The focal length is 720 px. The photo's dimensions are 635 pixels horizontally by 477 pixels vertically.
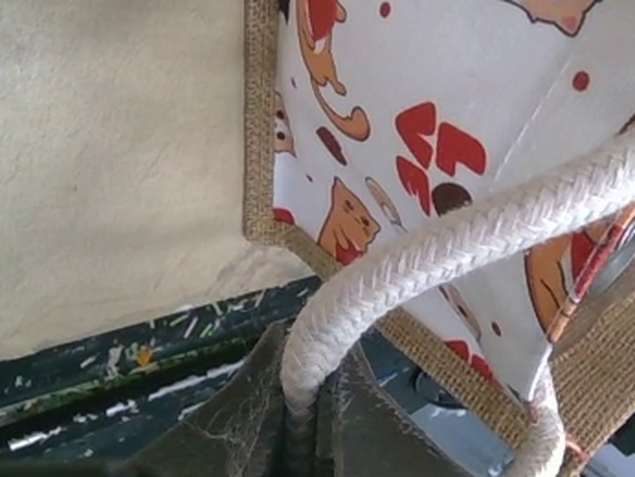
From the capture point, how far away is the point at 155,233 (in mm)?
254

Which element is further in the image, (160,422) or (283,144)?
(160,422)

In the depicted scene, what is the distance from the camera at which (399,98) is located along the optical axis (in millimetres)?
172

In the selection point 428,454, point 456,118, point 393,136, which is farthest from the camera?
point 393,136

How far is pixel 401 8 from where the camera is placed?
161mm

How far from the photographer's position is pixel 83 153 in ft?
0.702

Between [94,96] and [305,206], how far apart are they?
87 millimetres

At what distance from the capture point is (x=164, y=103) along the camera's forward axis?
225 mm

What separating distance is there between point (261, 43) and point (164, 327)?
0.129m

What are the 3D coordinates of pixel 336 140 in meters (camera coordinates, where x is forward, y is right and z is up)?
(0.214, 0.006, 0.030)

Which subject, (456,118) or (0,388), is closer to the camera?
(456,118)

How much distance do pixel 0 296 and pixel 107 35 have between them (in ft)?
0.282

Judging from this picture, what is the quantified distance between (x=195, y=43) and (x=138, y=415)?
0.527 ft

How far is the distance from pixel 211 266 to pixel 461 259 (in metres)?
0.199

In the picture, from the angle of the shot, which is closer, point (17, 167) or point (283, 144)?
point (17, 167)

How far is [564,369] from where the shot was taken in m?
0.225

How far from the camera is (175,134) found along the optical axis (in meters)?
0.235

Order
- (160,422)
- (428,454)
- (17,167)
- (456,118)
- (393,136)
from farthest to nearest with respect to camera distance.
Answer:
(160,422) → (17,167) → (393,136) → (456,118) → (428,454)

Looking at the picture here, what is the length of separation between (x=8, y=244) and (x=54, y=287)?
27 mm

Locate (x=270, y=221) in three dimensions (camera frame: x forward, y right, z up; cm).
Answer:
(28.5, -1.8, 0.7)

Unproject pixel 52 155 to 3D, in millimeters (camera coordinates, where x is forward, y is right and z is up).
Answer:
(207, -76, 24)

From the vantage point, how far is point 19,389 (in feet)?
0.861

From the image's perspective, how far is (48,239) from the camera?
0.223m
